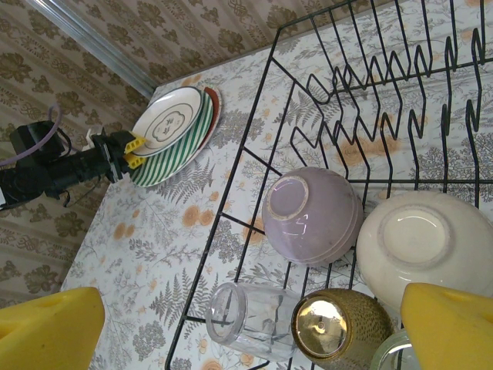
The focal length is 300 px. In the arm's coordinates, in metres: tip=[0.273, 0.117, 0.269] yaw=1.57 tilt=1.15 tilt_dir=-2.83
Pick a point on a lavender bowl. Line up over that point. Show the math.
Lavender bowl: pixel (312, 206)
Spot straight below the gripper: (413, 358)
Error right in the image ≈ -0.036 m
Error up in the image ≈ 0.127 m
Image right, in the arm's axes = (cos(yaw), sin(yaw)) = (cos(1.57), sin(1.57)) = (0.001, 1.000)
Image up, in the arm's axes = (-sin(yaw), cos(yaw)) = (-1.000, 0.001)
Move = error right · image right + error up · image up = -0.036 · (0.001, 1.000) + 0.127 · (-1.000, 0.001) = (-0.127, -0.036) m
Target = tip + move = (0.273, 0.117) + (-0.127, -0.036) = (0.146, 0.081) m
Length of the move = √((-0.127)² + (-0.036)²) = 0.132 m
Lined up to begin with (within 0.02 m)? 0.132 ≥ 0.02, so no
